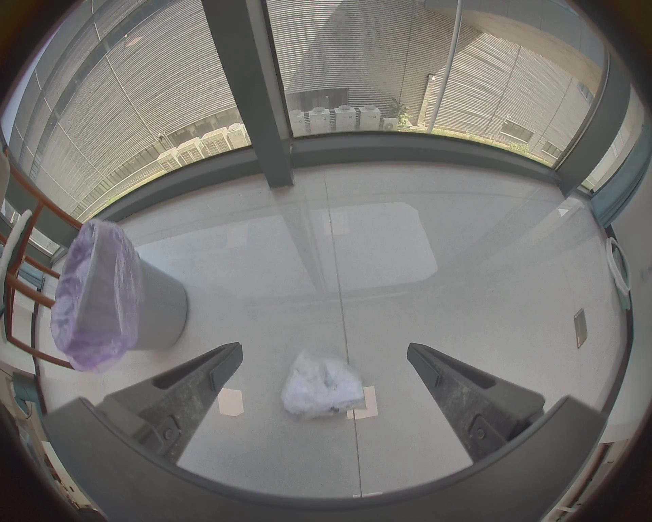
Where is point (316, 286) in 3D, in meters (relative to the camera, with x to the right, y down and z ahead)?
(-0.017, 0.046, 0.330)

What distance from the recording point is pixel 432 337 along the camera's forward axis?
275 mm

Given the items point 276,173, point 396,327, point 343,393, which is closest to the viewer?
point 343,393

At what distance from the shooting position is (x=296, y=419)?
23.8 cm

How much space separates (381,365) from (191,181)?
0.687m

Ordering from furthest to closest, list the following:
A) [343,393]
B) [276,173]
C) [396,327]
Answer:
[276,173]
[396,327]
[343,393]

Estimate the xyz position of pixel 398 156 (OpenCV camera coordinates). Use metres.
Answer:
(0.212, -0.305, 0.438)

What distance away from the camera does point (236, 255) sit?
371 mm

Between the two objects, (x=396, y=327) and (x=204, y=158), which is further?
(x=204, y=158)

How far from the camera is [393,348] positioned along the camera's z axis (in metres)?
0.275

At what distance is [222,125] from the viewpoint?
38.3 centimetres

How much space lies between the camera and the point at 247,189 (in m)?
0.451

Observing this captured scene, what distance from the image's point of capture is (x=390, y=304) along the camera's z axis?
1.002ft

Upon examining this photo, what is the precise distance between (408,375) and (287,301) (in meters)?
0.256

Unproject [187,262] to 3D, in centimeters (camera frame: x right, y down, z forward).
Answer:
(-34.4, 0.0, 37.4)

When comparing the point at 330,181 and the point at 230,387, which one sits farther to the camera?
the point at 330,181

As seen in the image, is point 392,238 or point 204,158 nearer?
point 392,238

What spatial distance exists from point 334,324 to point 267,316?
12.7 centimetres

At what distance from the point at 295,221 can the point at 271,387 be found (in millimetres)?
341

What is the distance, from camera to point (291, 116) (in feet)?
1.279

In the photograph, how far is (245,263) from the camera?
0.362 meters

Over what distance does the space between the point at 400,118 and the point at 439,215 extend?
0.315 meters

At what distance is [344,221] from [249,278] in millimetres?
236
